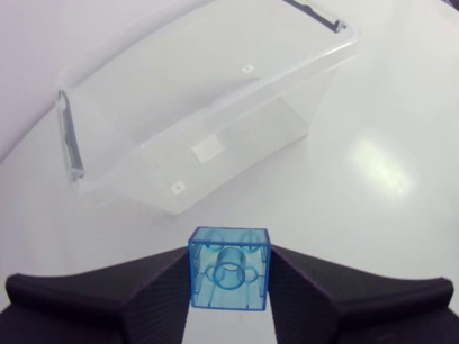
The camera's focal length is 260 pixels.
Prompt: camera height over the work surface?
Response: Approximately 31.1 centimeters

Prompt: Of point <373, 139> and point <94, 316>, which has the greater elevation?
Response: Point <94, 316>

